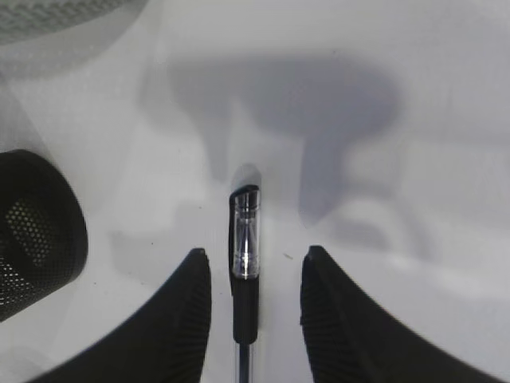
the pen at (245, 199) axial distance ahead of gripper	3cm.
